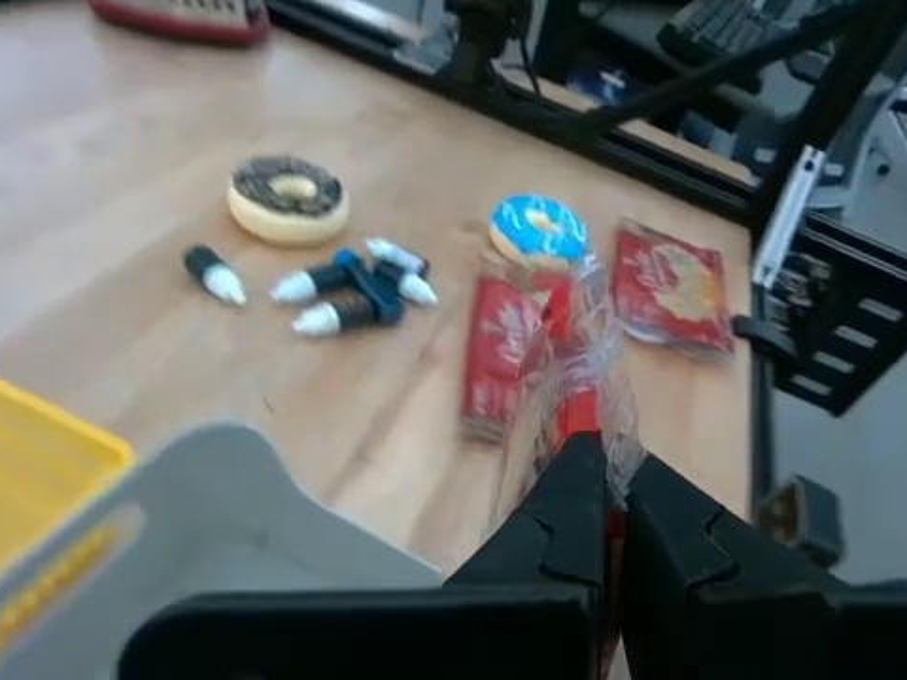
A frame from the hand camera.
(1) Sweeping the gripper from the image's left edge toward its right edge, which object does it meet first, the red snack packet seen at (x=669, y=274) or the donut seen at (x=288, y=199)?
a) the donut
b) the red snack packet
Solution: a) the donut
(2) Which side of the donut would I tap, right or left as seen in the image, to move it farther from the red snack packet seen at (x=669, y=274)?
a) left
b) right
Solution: b) right
